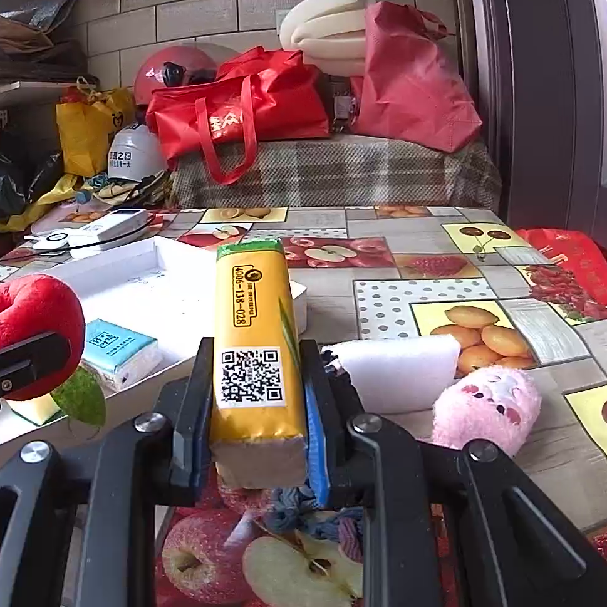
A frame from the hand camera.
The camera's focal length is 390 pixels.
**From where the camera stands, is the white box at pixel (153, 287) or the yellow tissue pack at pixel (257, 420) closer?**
It looks like the yellow tissue pack is nearer.

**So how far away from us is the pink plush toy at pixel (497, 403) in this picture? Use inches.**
6.4 inches from the camera.

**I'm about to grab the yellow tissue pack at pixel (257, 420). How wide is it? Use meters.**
Around 0.023 meters, I'd say.

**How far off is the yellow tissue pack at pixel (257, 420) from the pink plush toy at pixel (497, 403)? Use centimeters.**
15.2 centimeters or so.

